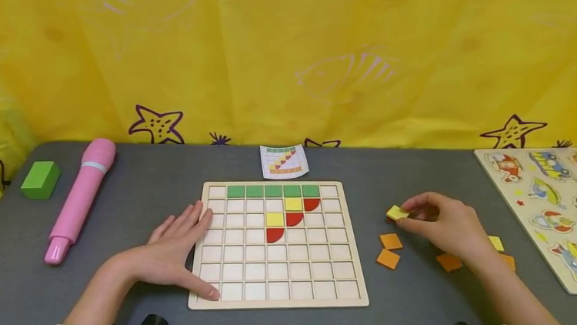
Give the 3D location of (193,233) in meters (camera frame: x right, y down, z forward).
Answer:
(-0.130, 0.108, 0.474)

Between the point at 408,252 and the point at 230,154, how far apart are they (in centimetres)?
33.7

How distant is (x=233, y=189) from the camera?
1.848 ft

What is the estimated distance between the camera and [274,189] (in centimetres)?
57.1

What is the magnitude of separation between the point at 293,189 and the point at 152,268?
0.258 meters

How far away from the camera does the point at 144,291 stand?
428mm

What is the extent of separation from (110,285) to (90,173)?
237 mm

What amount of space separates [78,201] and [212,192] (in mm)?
191

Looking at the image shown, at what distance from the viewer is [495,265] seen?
407 mm

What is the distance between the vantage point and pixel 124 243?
482 mm

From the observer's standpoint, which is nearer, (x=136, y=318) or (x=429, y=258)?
(x=136, y=318)

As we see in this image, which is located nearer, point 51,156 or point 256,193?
point 256,193

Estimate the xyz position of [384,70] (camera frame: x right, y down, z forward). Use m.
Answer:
(0.143, -0.152, 0.553)

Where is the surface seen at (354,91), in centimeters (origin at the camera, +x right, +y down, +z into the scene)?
(10.2, -12.2, 57.2)

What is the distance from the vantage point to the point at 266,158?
0.627m

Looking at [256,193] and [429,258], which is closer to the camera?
[429,258]

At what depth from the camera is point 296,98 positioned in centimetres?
57.0

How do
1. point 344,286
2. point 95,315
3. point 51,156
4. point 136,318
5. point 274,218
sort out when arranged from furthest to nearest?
point 51,156
point 274,218
point 344,286
point 136,318
point 95,315

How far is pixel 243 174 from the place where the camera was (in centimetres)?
59.3

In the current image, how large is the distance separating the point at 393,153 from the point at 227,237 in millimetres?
356

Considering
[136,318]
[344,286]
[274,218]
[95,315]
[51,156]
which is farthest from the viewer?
[51,156]

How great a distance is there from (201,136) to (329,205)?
26.7 centimetres

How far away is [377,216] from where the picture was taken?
0.544 meters
